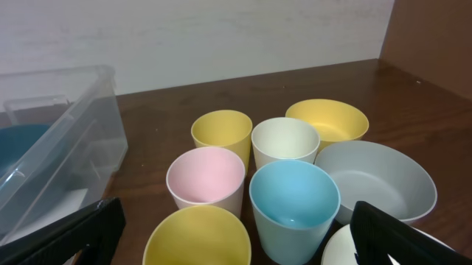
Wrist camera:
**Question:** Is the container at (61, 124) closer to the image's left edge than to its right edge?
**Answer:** yes

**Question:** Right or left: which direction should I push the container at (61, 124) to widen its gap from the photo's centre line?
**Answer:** left

